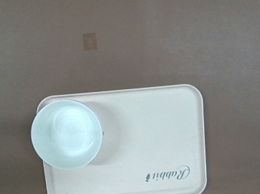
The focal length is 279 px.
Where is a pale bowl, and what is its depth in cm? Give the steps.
Location: (67, 134)
Edge pixels: (31, 134), (102, 134)
Size in pixels = 102 - 31 = 71 px
Real size ≈ 11.9 cm
Depth = focal length * real size / size in pixels = 279 * 11.9 / 71 = 46.8 cm
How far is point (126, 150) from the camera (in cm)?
52.8
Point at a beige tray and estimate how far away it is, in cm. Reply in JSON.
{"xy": [155, 132], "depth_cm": 52.4}
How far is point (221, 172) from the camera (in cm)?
54.0
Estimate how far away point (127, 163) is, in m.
0.530
